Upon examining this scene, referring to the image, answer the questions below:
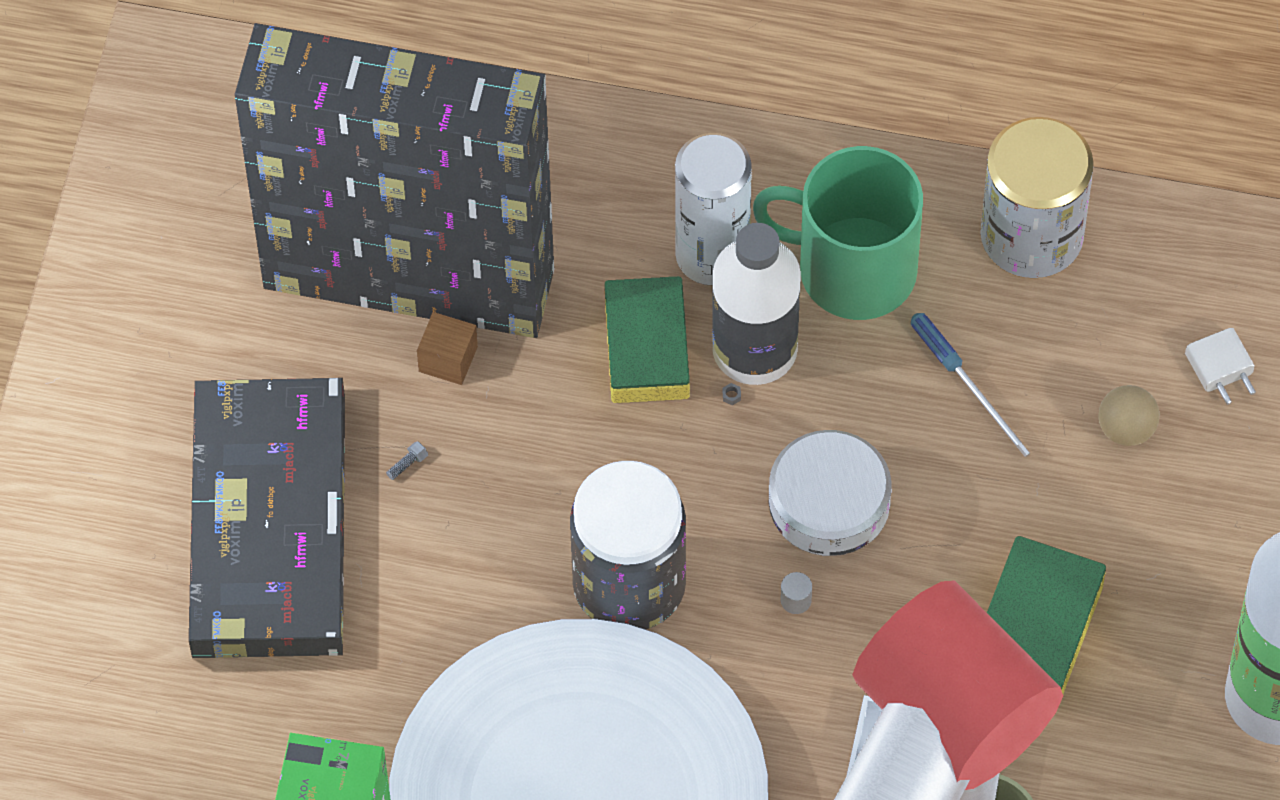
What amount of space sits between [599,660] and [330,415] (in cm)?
26.2

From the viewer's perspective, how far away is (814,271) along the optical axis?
3724 mm

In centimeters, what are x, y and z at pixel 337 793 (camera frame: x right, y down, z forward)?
(-19.4, 25.2, 337.5)

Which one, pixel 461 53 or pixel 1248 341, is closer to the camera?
pixel 1248 341

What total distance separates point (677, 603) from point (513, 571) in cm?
11.9

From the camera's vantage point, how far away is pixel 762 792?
356.3 centimetres

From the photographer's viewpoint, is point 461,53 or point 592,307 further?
point 461,53

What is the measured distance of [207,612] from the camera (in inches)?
142.52

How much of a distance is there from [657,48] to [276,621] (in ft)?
4.098

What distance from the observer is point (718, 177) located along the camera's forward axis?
11.993 ft

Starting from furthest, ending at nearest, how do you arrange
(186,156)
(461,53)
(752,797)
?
(461,53) → (186,156) → (752,797)

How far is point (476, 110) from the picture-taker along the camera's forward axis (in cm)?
351.9

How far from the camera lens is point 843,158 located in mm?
3708

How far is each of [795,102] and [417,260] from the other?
3.573 feet

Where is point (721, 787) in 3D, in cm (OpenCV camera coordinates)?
(5.5, 26.3, 357.8)

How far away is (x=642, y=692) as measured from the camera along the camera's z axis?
3.613 m

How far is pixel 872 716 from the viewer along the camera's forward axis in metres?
3.610
